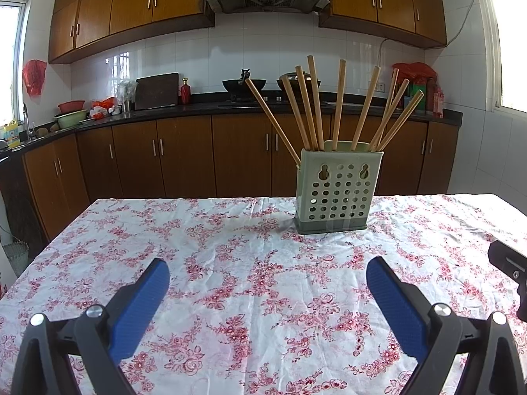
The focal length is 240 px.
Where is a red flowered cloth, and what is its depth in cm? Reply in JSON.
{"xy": [269, 338], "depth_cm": 21.2}
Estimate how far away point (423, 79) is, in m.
1.60
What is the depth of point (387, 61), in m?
1.78
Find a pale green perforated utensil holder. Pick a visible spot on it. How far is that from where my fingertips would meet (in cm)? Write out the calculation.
Where the fingertips would meet: at (268, 256), depth ≈ 13.1 cm
Pale green perforated utensil holder: at (336, 184), depth ≈ 36.4 cm
Forward = object depth − fingertip depth = 36.4 − 13.1 = 23.3 cm
Right of the fingertips ≈ 10.5 cm
Down from the fingertips ≈ -5.1 cm
Total distance = √(forward² + right² + down²) = √(23.3² + 10.5² + (-5.1)²) = 26.1 cm
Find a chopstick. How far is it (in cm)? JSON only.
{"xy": [418, 96], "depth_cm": 27.3}
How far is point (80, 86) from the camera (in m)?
1.72
